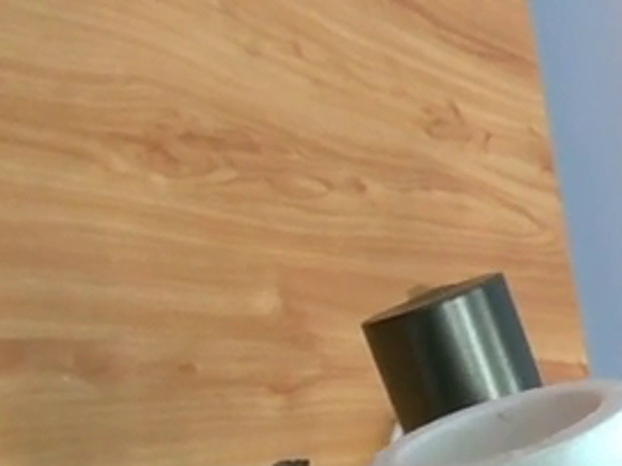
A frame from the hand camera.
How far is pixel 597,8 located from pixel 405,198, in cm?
Around 34.8 cm.
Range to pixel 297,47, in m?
Its depth is about 0.590 m.
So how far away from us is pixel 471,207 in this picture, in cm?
It's about 69.2 cm away.
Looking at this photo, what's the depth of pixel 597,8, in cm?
Roughly 86.5 cm.
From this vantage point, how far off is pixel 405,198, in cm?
63.2 cm, roughly.
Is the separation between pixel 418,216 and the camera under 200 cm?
yes
